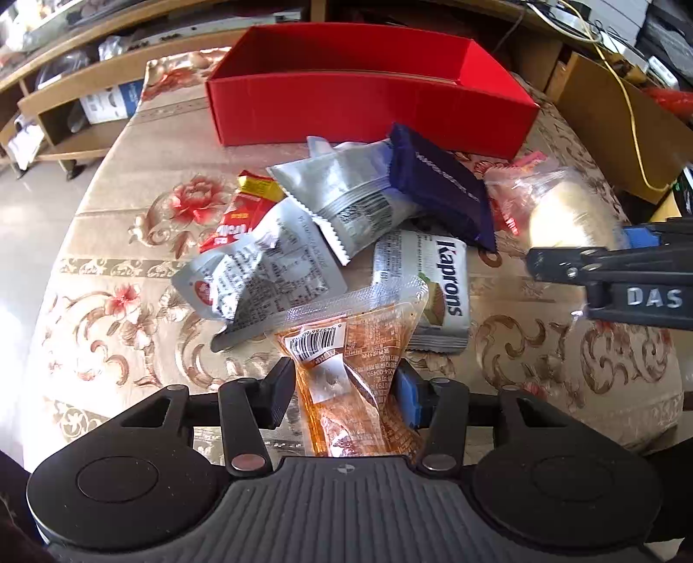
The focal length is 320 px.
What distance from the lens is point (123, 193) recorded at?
22.3 centimetres

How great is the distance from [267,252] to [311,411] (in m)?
0.087

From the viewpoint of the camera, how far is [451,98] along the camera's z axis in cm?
21.5

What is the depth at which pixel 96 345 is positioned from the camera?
163 millimetres

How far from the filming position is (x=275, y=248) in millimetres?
174

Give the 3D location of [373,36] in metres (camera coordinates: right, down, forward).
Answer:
(0.033, -0.308, 0.301)

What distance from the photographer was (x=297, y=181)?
0.174m

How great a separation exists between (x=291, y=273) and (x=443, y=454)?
0.134m

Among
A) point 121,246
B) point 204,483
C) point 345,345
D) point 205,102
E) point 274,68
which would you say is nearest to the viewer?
point 204,483

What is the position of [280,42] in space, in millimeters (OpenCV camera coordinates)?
(-79, -302, 302)

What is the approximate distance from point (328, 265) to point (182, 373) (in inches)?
4.19

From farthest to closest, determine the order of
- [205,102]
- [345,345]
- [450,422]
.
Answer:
[205,102], [345,345], [450,422]

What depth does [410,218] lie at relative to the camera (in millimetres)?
203

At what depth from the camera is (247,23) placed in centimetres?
33.9

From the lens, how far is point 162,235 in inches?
8.04

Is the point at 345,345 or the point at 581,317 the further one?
the point at 581,317

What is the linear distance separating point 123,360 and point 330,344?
0.439 feet

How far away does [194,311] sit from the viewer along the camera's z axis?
181 millimetres

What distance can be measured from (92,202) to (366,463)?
305 mm

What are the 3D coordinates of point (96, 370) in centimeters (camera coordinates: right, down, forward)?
(-15.7, 5.0, 15.6)

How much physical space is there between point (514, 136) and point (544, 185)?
0.461 feet

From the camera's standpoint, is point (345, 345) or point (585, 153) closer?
point (345, 345)

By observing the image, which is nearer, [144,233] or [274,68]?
[144,233]
